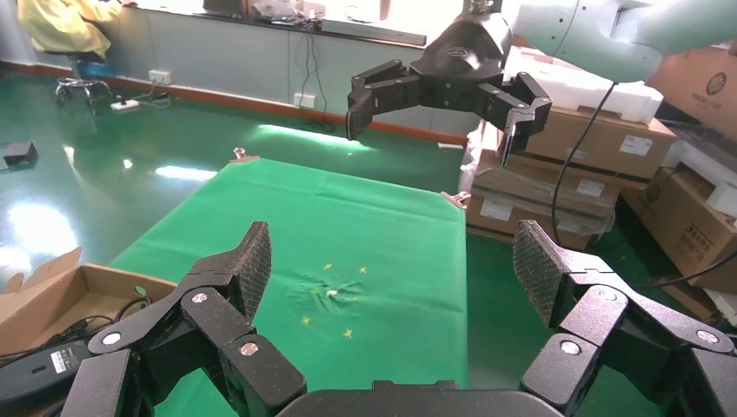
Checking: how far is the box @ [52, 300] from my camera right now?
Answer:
Approx. 0.51 meters
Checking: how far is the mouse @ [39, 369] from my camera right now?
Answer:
Approx. 0.44 meters
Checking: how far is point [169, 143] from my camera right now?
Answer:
Approx. 2.53 meters
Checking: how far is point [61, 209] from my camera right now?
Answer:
Approx. 1.85 meters
